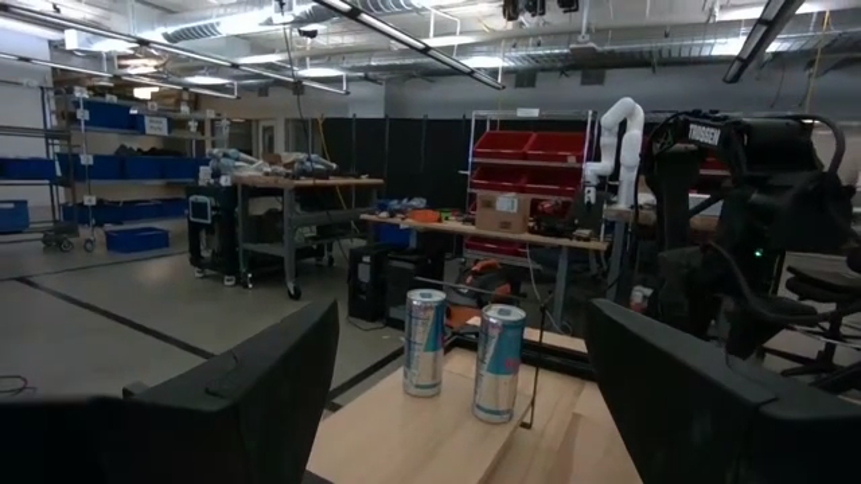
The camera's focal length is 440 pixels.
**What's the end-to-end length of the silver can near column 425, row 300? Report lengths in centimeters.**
14.1 centimeters

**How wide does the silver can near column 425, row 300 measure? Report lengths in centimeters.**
4.8 centimeters

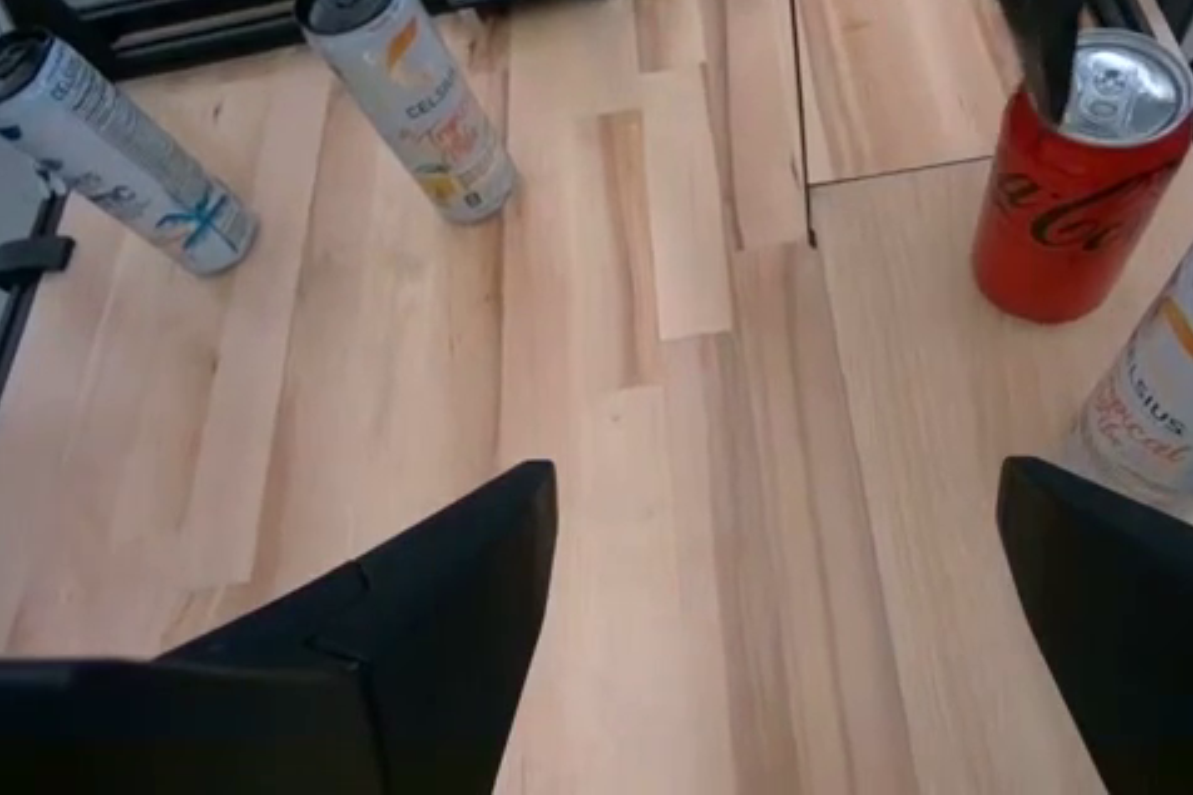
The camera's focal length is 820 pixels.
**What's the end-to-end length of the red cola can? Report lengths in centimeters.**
12.3 centimeters

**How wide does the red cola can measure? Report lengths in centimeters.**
6.7 centimeters

